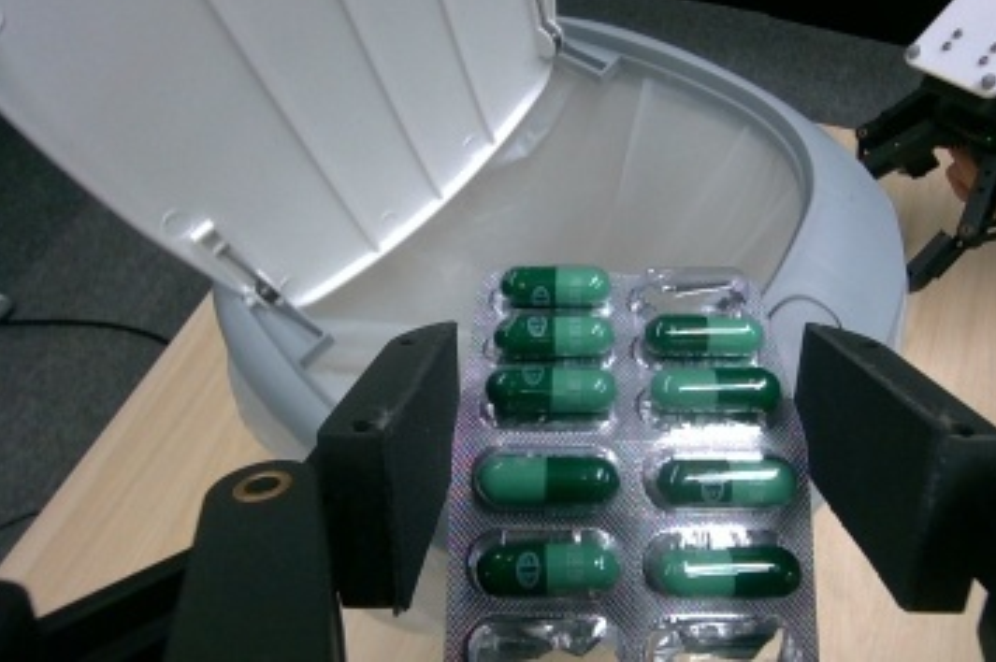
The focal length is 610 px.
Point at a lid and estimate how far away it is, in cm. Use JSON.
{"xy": [276, 119], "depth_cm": 17.3}
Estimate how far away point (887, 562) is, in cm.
7.5
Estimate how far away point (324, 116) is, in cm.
18.5
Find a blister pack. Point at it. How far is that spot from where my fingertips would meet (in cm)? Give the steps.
Where the fingertips would meet: pixel (627, 366), depth ≈ 11.4 cm
Blister pack: pixel (629, 509), depth ≈ 8.6 cm
Ahead = object depth - fingertip depth = 8.6 - 11.4 = -2.8 cm
Right of the fingertips ≈ -0.2 cm
Down from the fingertips ≈ 1.8 cm
Straight-line distance = √(ahead² + right² + down²) = √((-2.8)² + (-0.2)² + 1.8²) = 3.3 cm
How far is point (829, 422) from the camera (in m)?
0.09
